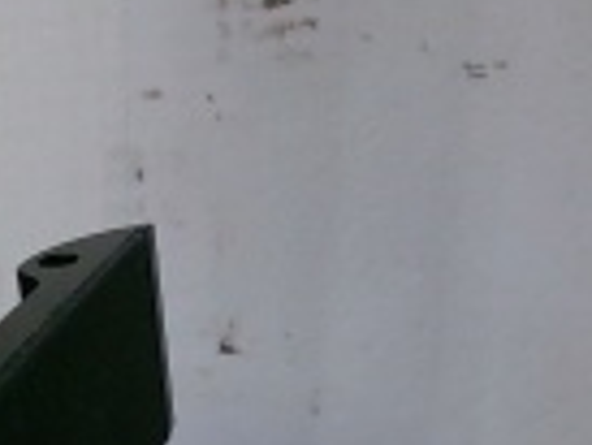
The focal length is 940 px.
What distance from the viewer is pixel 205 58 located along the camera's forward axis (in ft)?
1.23

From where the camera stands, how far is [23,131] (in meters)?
0.40

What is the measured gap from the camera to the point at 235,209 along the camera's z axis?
374mm

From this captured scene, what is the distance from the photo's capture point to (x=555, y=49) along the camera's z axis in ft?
1.11

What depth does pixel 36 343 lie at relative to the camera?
0.272ft

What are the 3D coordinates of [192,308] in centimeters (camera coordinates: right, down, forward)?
(-3.9, 3.4, 38.1)

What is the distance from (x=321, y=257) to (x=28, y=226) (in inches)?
4.75

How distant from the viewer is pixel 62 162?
391 millimetres

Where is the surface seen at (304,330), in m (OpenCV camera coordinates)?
(0.004, 0.042, 0.370)

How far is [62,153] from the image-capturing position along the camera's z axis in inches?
15.39

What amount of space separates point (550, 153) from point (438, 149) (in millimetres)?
42

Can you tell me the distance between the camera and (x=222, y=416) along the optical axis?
0.38 m

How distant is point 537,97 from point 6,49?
0.21 m

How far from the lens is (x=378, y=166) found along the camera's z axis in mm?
359

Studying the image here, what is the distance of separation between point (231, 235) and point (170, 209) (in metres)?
0.03

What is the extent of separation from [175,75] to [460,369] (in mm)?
158

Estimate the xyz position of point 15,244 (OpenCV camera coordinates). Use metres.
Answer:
(-0.111, 0.009, 0.398)

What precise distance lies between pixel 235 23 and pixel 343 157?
66mm
